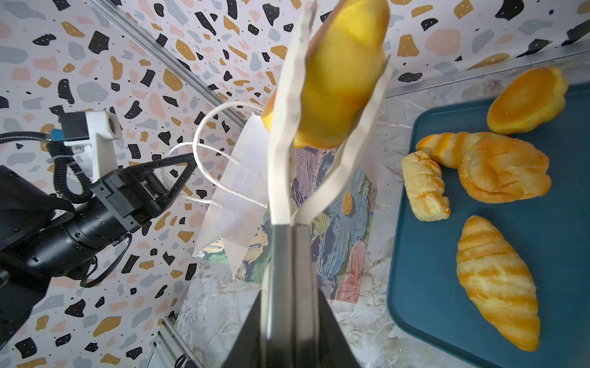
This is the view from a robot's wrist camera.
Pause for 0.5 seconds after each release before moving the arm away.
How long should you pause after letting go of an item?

0.5 seconds

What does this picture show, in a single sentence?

It shows a robot gripper holding a piece of bread near a patterned bag, with more bread on a tray and another robot arm close by.

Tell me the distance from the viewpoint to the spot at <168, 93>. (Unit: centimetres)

69.7 centimeters.

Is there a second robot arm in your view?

Yes, on the left.

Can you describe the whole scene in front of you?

A pair of pale gripper fingers holds a shiny yellow-and-brown bread-like item above a marbled surface. On the right is a blue-green tray with several bread pieces, and behind the gripper is a bag with white handles and a colourful painted pattern. Another black robot arm reaches in from the left, against a backdrop of multicoloured terrazzo-style spots.

